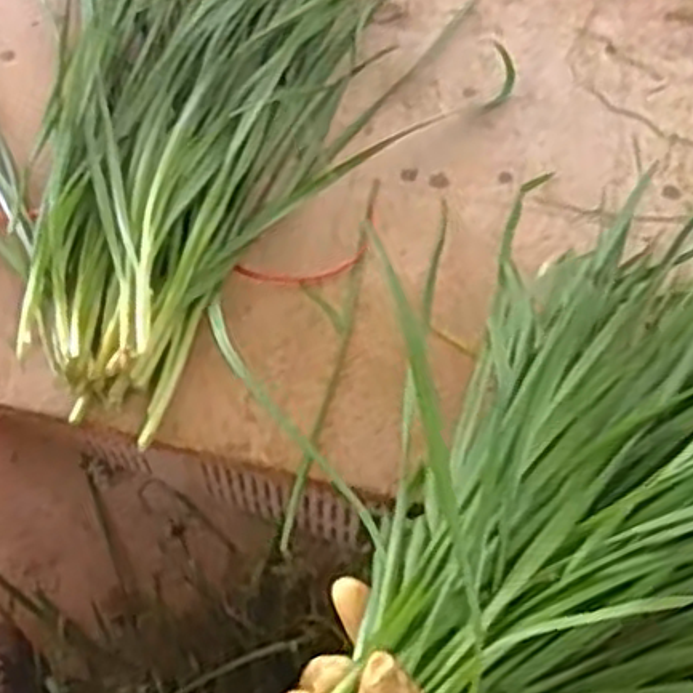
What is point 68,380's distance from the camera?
505 millimetres

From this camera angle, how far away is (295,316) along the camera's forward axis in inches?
21.83

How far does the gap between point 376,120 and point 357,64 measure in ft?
0.179

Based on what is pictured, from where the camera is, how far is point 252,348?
541 mm

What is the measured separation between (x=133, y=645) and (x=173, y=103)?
448 millimetres

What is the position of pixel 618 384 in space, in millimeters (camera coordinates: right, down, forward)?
(105, 14, 412)

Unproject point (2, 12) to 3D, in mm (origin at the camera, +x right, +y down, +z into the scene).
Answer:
(-254, -248, 704)

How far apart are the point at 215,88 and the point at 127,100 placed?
5.6 centimetres

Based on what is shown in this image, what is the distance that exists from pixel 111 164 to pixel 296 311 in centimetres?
13.5

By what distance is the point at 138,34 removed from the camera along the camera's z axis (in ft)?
2.209

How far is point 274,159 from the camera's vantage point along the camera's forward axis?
606 millimetres

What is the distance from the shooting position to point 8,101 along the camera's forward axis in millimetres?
651

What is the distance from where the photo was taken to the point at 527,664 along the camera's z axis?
0.344 m

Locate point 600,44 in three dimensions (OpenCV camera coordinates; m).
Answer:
(0.173, -0.209, 0.706)

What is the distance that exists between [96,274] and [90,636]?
0.401 m

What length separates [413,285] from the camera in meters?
0.570

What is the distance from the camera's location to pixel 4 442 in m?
0.923

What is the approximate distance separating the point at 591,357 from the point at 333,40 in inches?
14.14
